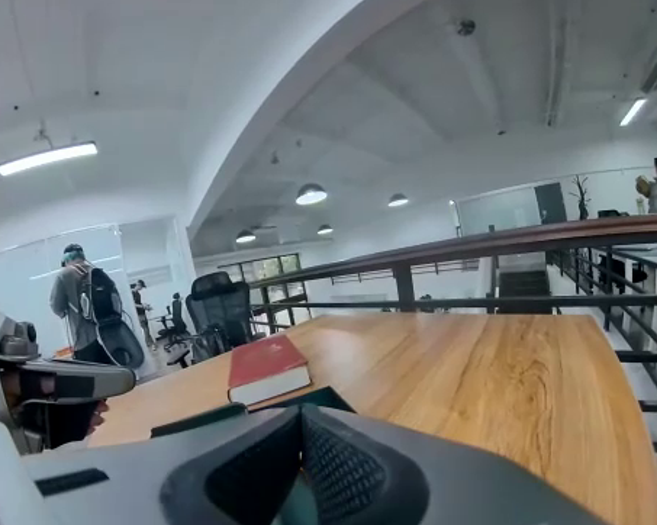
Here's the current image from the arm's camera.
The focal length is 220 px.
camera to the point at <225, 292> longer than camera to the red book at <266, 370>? yes
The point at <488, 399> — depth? 0.25 m
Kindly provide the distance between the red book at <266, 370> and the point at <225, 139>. 2.09 m
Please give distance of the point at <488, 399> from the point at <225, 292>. 1.60 m
